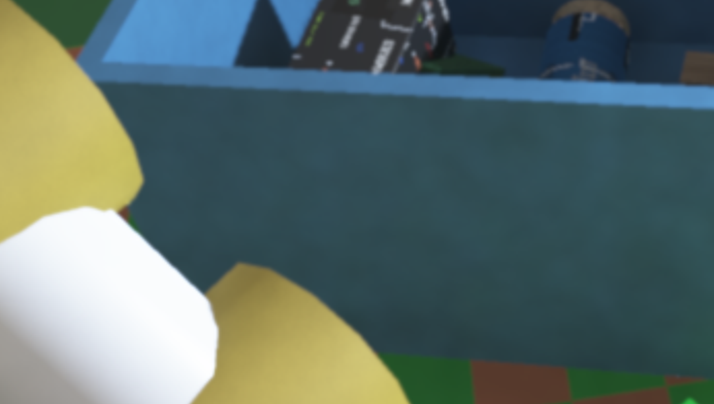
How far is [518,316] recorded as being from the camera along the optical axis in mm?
694

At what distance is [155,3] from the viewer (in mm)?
686

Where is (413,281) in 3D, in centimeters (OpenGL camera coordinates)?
(3.2, -4.4, -69.3)

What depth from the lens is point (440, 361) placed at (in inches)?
29.28

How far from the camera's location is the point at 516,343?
2.346 ft

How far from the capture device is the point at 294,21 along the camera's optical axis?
34.64 inches

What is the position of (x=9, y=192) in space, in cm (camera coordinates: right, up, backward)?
(-8.8, 0.3, -33.5)

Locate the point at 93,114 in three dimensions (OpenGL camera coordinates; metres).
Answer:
(-0.070, 0.024, -0.346)

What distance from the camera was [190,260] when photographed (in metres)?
0.73

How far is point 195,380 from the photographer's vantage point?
35.4 centimetres

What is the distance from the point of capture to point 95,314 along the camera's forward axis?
345 millimetres

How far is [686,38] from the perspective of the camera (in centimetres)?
87.5
